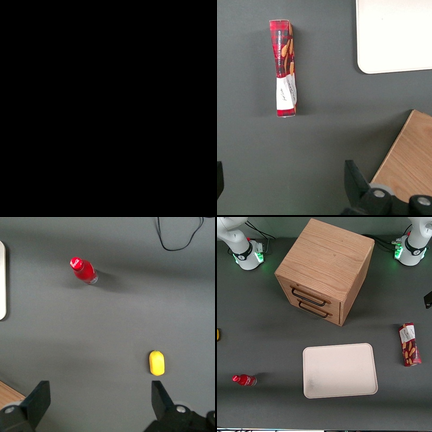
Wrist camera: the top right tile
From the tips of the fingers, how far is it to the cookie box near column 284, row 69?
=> The cookie box near column 284, row 69 is located 30.9cm from the end effector's fingertips.
